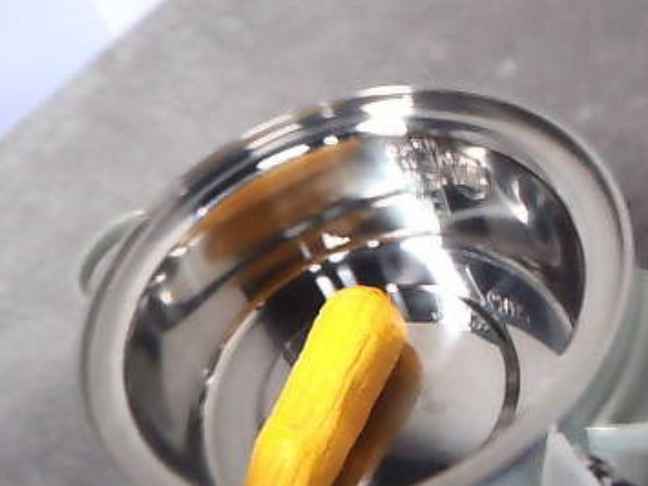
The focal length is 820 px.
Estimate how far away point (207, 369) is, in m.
0.433
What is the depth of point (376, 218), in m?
0.438
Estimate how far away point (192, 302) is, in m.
0.425
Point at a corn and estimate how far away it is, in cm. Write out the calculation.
Position in the image: (356, 338)
Edges: (286, 383), (364, 423)
Size in the image = √((364 − 286)² + (423 − 383)²) = 88 px
Physical size ≈ 4.0 cm
Distance from the camera = focal length × physical size ÷ size in the image = 820 × 4.0 ÷ 88 = 37.3 cm
